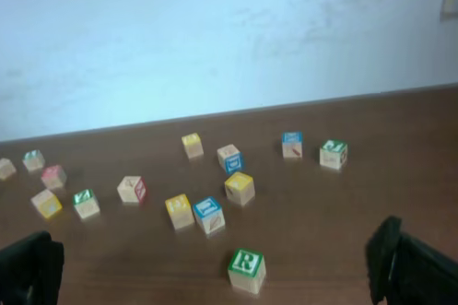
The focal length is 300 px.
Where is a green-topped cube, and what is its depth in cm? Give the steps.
Position in the image: (247, 263)
Opposite edges: (241, 288), (253, 251)
Apparent size = √((253 − 241)² + (288 − 251)²) = 39 px
True size ≈ 4.1 cm
Distance from the camera = focal length × true size ÷ apparent size = 300 × 4.1 ÷ 39 = 31.5 cm
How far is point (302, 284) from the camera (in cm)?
31.1
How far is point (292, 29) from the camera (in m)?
0.565
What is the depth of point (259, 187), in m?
0.448
